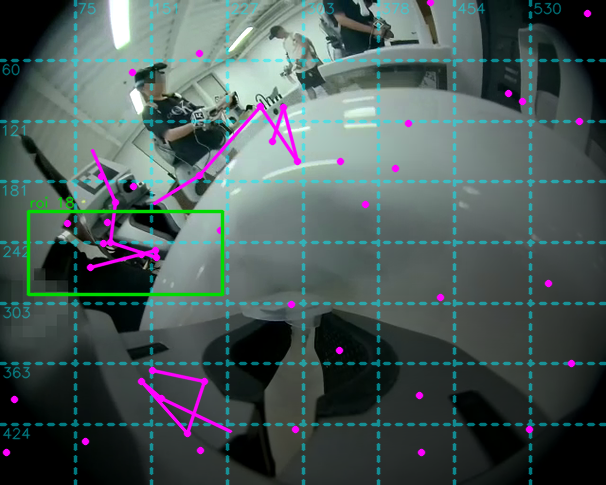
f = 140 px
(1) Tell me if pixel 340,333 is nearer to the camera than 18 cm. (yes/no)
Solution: Yes
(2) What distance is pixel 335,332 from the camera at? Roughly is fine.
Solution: It's about 8 cm away.
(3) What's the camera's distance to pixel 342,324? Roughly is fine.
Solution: Roughly 7 cm.
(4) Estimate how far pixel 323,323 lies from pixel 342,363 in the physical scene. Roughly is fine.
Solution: My estimate is 3 cm.
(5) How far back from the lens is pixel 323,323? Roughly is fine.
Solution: Estimated at 8 cm.
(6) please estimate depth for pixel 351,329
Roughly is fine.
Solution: Looks like 7 cm.
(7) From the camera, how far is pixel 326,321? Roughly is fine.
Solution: It's about 8 cm away.
